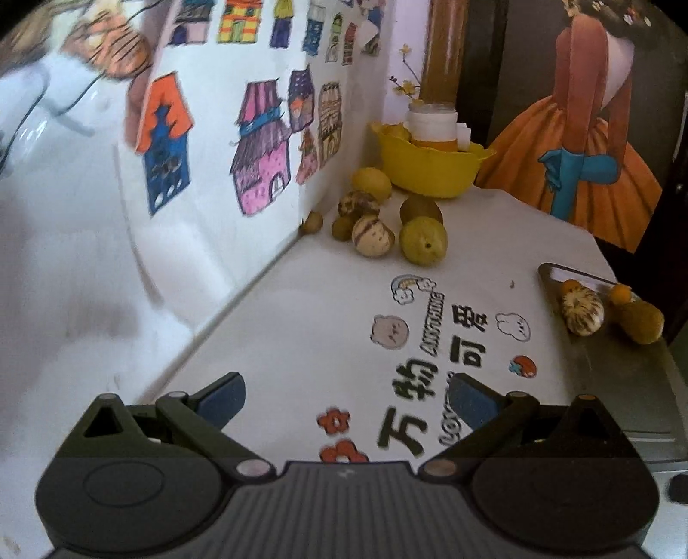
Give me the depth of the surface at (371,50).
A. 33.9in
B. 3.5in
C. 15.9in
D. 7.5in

C. 15.9in

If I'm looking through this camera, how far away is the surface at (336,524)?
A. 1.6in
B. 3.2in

A. 1.6in

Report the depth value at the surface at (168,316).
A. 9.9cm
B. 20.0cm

B. 20.0cm

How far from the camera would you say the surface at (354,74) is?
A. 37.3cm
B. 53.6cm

A. 37.3cm

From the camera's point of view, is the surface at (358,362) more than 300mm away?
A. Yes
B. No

B. No

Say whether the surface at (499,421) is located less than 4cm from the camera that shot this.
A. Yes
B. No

B. No

